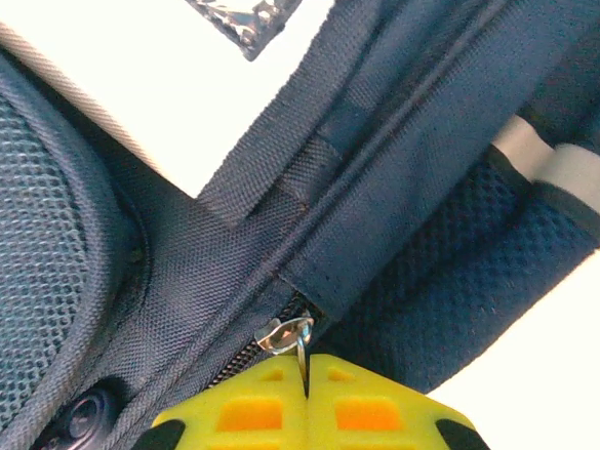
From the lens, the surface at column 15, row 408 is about 8.5 centimetres away.
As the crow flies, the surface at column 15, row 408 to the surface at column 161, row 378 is 3.0 centimetres.
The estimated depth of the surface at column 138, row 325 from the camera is 9.9 centimetres.
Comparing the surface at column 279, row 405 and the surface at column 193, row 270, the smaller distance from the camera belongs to the surface at column 279, row 405.
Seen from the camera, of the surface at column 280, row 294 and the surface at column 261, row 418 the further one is the surface at column 280, row 294.
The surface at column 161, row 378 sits 9.8 centimetres from the camera.
